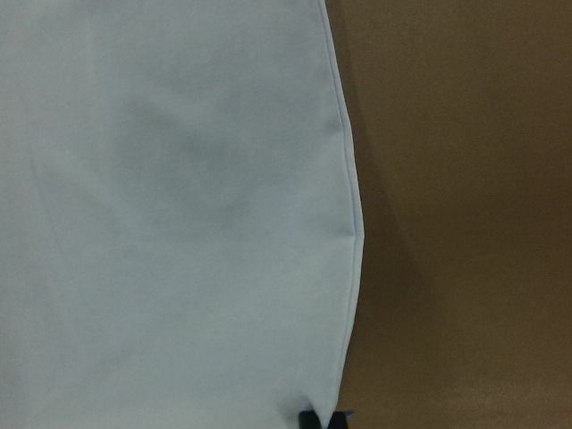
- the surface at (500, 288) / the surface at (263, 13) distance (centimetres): 19.8
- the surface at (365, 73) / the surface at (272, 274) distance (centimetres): 12.3
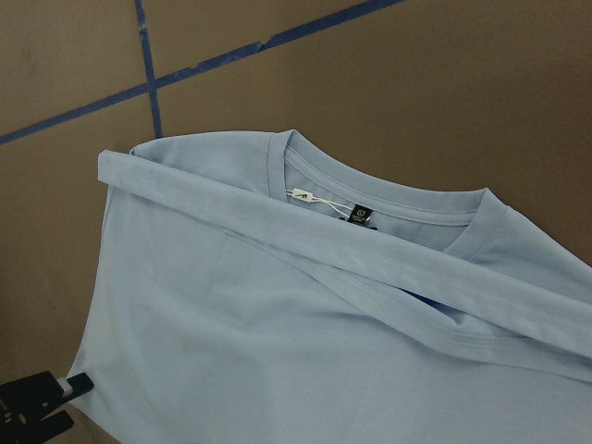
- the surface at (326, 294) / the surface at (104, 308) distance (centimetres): 25.6
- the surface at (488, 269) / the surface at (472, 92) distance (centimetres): 12.7
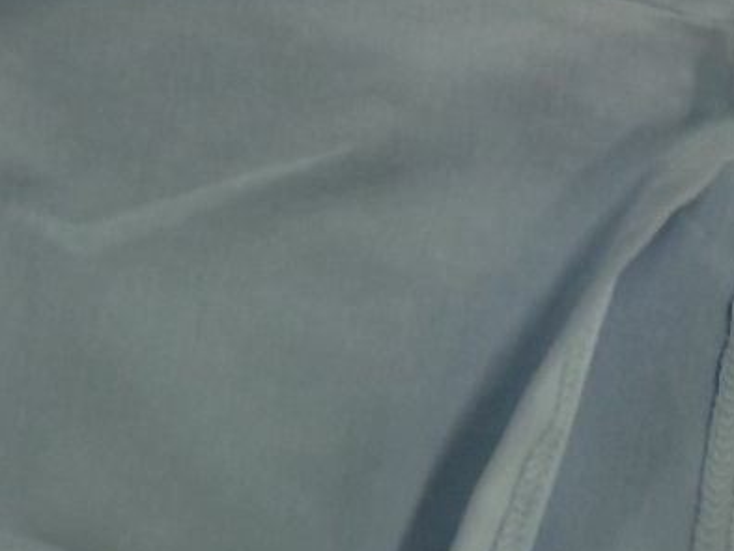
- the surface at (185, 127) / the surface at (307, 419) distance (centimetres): 6.5
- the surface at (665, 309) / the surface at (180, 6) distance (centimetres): 11.9
